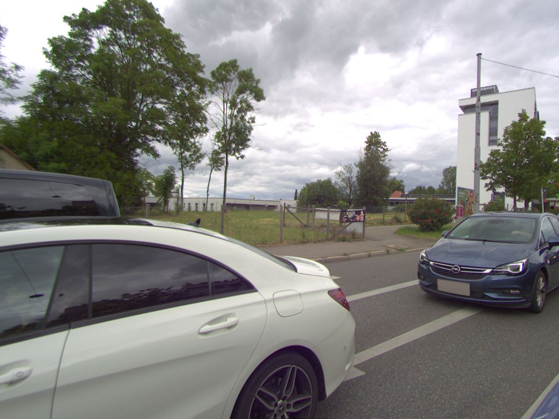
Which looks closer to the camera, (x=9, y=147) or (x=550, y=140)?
(x=9, y=147)

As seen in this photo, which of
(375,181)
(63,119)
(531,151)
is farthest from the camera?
(375,181)

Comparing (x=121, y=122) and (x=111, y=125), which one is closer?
(x=121, y=122)

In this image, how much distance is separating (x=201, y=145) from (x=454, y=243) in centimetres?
3576

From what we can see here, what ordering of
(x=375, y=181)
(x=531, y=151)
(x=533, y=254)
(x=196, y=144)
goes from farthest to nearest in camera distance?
(x=375, y=181)
(x=196, y=144)
(x=531, y=151)
(x=533, y=254)

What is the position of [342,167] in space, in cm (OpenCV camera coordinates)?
(1099, -707, 5930)

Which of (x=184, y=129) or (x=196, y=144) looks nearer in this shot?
(x=184, y=129)

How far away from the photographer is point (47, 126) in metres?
21.2

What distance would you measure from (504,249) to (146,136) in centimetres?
2743

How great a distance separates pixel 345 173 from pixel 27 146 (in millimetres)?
49069

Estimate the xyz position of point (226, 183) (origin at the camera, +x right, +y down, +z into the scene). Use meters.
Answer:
(-5.00, -2.39, 33.55)

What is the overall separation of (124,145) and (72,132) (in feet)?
13.8

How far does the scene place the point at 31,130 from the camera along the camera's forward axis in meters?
20.6

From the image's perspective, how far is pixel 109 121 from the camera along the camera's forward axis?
2334cm

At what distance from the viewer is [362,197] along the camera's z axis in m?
59.0

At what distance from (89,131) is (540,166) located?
103 ft

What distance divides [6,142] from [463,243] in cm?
2392

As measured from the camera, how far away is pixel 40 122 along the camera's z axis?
22.2m

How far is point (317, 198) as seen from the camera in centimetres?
5566

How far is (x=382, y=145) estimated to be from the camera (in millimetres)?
63627

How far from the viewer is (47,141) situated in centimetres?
2062

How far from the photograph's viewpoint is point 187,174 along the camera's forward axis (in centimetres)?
4009

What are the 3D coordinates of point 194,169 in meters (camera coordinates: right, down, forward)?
(-9.71, -4.38, 40.10)
